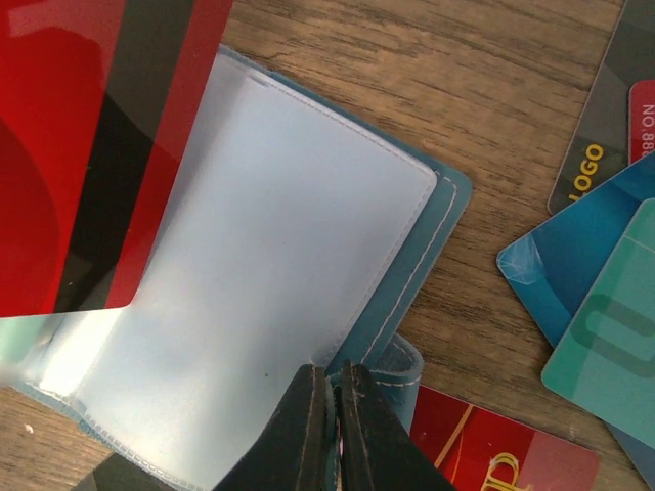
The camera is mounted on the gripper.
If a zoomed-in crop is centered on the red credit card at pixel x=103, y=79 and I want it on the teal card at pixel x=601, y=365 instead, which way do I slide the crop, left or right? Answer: right
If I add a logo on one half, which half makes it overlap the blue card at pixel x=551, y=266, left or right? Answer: right
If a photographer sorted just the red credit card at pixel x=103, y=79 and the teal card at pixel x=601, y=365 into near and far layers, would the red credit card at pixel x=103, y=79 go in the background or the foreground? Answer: the foreground
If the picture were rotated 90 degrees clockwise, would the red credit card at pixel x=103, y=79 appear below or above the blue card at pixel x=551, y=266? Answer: above
